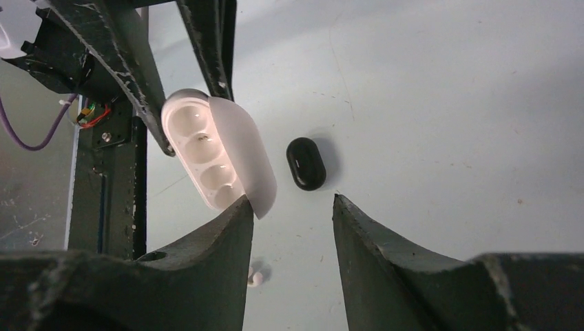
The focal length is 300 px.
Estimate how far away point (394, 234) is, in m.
0.094
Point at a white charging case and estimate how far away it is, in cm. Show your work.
Pixel: (209, 127)
Edge pixels: (185, 88), (262, 216)
Span in pixels = √((262 − 185)² + (216 − 88)²) = 149 px
Physical span ≈ 6.7 cm
Depth = focal length × physical span ÷ span in pixels = 300 × 6.7 ÷ 149 = 13.5 cm
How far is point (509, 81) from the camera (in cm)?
32.8
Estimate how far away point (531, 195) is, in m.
0.296
